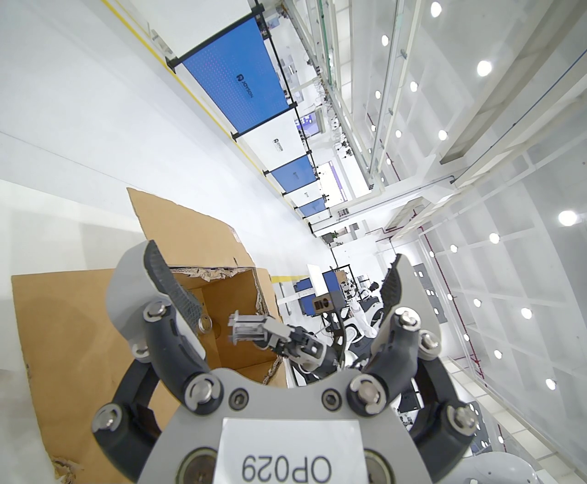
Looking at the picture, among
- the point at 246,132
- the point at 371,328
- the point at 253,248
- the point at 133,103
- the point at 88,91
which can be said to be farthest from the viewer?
the point at 246,132

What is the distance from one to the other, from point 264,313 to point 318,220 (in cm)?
722.7

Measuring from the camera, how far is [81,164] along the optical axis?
101.4cm

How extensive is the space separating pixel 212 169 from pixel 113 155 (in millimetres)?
1341

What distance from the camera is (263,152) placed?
442.2cm

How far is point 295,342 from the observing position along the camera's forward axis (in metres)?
0.363

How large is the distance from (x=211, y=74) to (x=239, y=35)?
1.820 feet

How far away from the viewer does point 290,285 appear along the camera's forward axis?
367.7cm

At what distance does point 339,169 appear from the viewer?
23.956 ft

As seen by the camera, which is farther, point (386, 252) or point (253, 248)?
point (386, 252)

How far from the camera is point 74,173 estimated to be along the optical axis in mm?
964

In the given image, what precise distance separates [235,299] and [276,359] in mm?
170

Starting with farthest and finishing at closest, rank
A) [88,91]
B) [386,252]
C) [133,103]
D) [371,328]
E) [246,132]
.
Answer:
1. [386,252]
2. [246,132]
3. [371,328]
4. [133,103]
5. [88,91]

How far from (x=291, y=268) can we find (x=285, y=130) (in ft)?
8.455

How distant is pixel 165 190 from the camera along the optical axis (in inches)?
62.52

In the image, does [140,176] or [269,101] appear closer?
[140,176]

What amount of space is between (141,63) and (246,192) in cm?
185.3

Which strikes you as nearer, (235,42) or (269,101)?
(235,42)

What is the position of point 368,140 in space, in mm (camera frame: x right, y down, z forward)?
(2921, -3770, 7591)

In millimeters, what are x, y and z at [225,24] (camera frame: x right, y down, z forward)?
(-630, -2353, 2161)

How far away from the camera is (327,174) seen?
7320mm

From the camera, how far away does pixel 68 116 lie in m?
1.028

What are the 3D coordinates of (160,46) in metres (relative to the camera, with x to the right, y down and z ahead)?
(-1.346, -2.168, 2.209)
